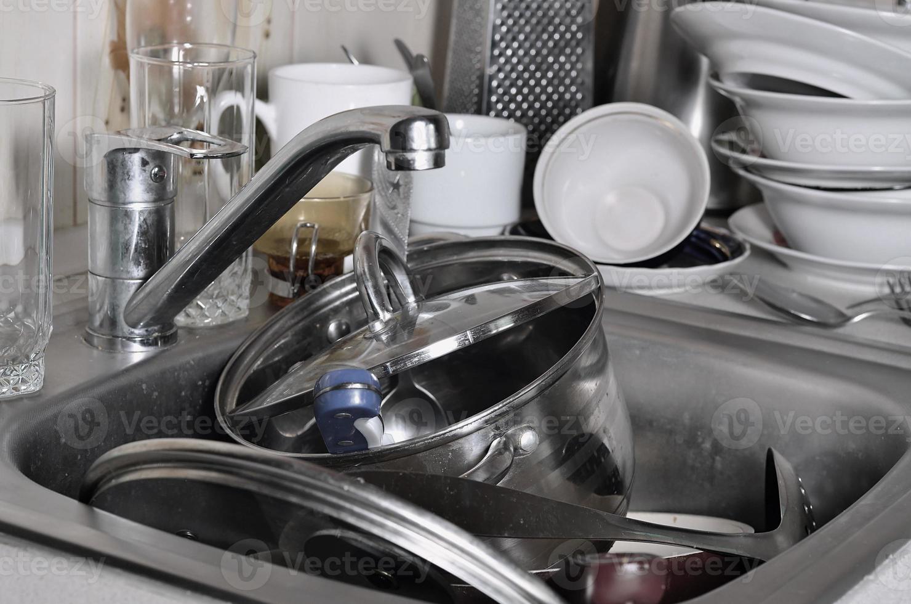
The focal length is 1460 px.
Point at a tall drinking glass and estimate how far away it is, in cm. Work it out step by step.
Location: (203, 183)
Opposite edges: (189, 44), (225, 320)
Apparent span = √((225 − 189)² + (320 − 44)²) = 278 px
True span ≈ 16.0 cm
Distance from the camera = focal length × true span ÷ apparent span = 1460 × 16.0 ÷ 278 = 84.0 cm
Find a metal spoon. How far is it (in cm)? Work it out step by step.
Location: (590, 522)
Opposite edges: (350, 474), (812, 526)
Apparent span = √((812 − 350)² + (526 − 474)²) = 465 px
True span ≈ 21.3 cm
Distance from the camera = focal length × true span ÷ apparent span = 1460 × 21.3 ÷ 465 = 66.9 cm
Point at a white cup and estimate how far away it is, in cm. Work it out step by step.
Location: (327, 100)
Opposite edges: (256, 110), (413, 87)
Apparent span = √((413 − 256)² + (110 − 87)²) = 159 px
True span ≈ 10.4 cm
Distance from the camera = focal length × true span ÷ apparent span = 1460 × 10.4 ÷ 159 = 95.5 cm
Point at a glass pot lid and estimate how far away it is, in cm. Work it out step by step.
Location: (415, 325)
Opposite edges: (229, 415), (597, 275)
Apparent span = √((597 − 229)² + (415 − 275)²) = 394 px
True span ≈ 19.7 cm
Distance from the camera = focal length × true span ÷ apparent span = 1460 × 19.7 ÷ 394 = 73.0 cm
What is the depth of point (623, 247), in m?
1.073
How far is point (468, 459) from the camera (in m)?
0.670
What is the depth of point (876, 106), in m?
0.972
